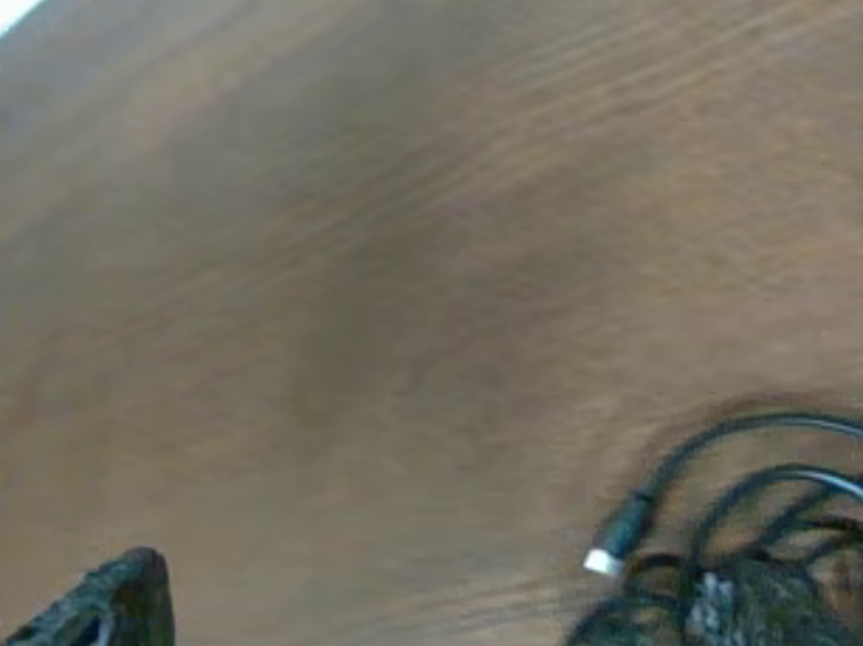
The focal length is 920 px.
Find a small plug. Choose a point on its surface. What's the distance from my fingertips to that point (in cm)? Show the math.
Where the fingertips would meet: pixel (450, 603), depth ≈ 9.5 cm
Small plug: pixel (624, 526), depth ≈ 26.5 cm
Ahead = object depth - fingertip depth = 26.5 - 9.5 = 17.0 cm
Right of the fingertips ≈ 5.0 cm
Down from the fingertips ≈ 4.0 cm
Total distance = √(ahead² + right² + down²) = √(17.0² + 5.0² + 4.0²) = 18.2 cm
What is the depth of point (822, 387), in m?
0.24
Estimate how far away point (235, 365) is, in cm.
38.5
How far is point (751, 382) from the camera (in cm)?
25.5
